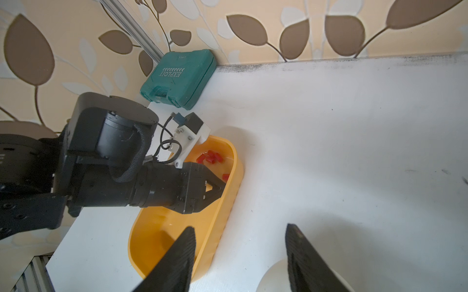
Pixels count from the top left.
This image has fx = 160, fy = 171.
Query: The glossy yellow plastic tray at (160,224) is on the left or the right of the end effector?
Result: Left for the glossy yellow plastic tray.
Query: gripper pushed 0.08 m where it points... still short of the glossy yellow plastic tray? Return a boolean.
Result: True
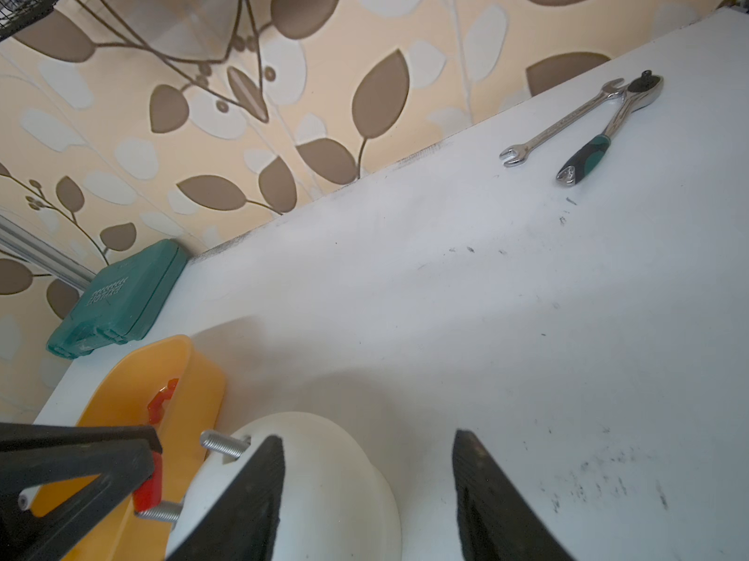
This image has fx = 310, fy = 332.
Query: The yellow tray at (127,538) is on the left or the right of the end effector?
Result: Left for the yellow tray.
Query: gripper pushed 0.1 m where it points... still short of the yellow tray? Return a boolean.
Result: False
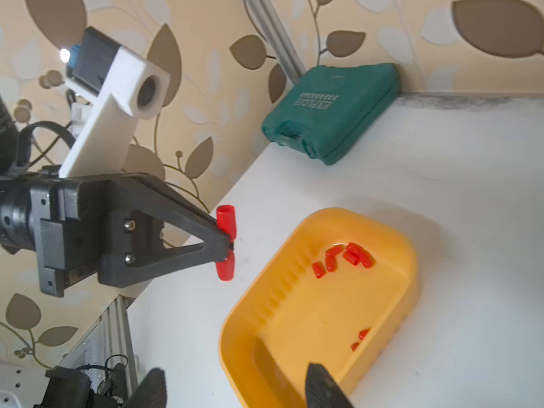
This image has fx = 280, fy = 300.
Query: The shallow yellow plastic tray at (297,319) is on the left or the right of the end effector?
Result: Right for the shallow yellow plastic tray.
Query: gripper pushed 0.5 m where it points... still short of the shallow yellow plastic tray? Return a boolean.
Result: False
